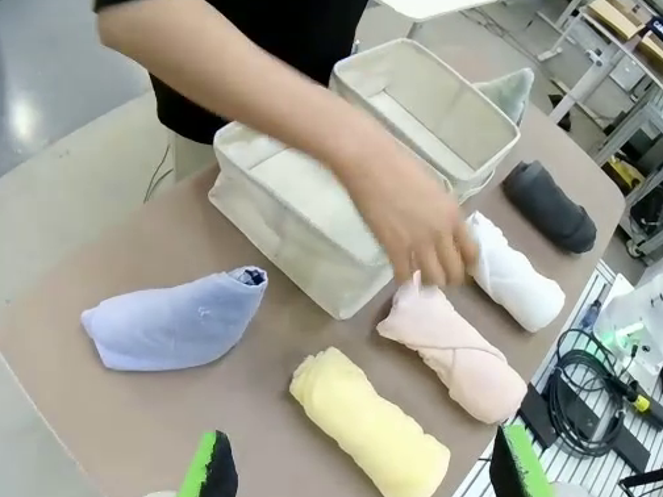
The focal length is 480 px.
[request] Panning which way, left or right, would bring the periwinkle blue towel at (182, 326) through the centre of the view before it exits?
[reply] left
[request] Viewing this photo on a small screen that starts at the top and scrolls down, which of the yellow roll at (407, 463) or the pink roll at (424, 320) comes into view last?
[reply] the yellow roll
